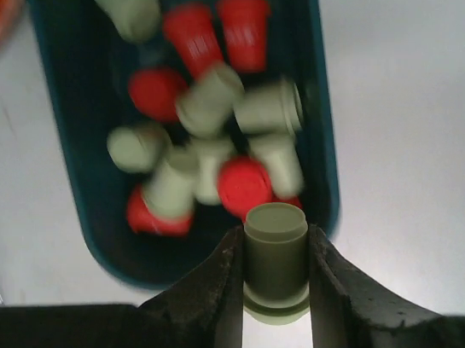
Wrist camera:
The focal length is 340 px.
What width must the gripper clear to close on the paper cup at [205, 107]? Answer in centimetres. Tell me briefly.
To grasp the paper cup at [205, 107], the gripper must open about 3.0 cm.
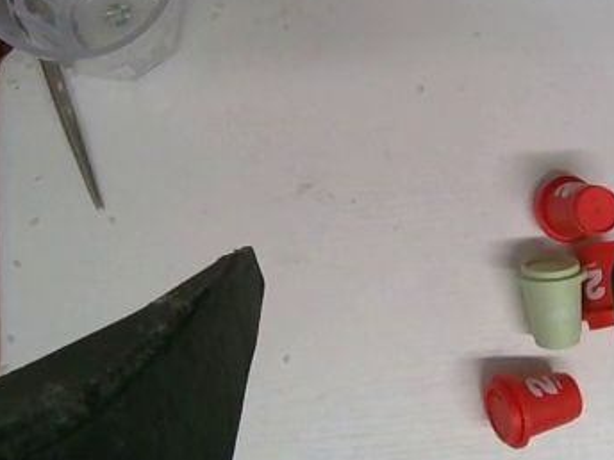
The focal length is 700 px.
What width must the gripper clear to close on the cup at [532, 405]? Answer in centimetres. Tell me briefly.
To grasp the cup at [532, 405], the gripper must open about 2.8 cm.
